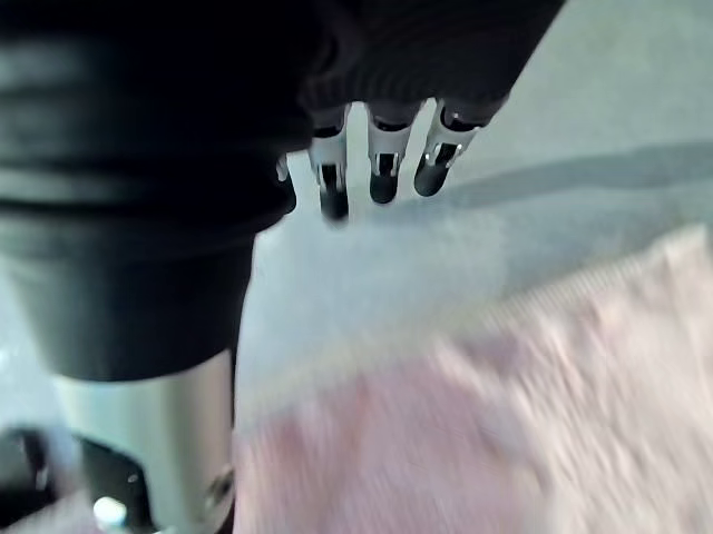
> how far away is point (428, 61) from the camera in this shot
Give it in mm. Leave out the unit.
75
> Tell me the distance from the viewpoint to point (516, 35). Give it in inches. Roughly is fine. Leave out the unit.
3
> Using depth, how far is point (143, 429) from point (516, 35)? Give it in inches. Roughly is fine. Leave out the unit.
5
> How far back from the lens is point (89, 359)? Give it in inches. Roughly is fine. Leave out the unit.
3
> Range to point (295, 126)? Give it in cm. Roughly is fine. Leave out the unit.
7
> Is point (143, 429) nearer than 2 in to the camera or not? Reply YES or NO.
NO.
